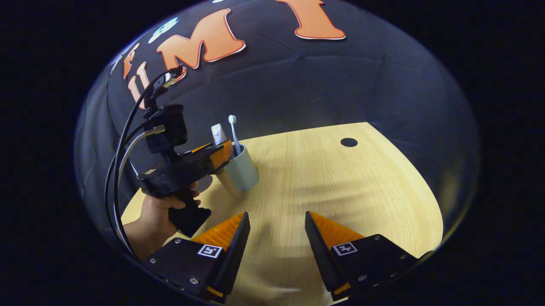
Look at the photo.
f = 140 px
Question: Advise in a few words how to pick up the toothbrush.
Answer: Grip its handle and lift straight up.

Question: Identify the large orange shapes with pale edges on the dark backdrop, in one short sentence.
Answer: They are big decorative letters.

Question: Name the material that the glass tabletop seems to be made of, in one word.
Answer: Wood

Question: distance camera the spot @ (x=230, y=186)
Give it in centimeters. A rough figure will do.
Answer: 26 centimetres

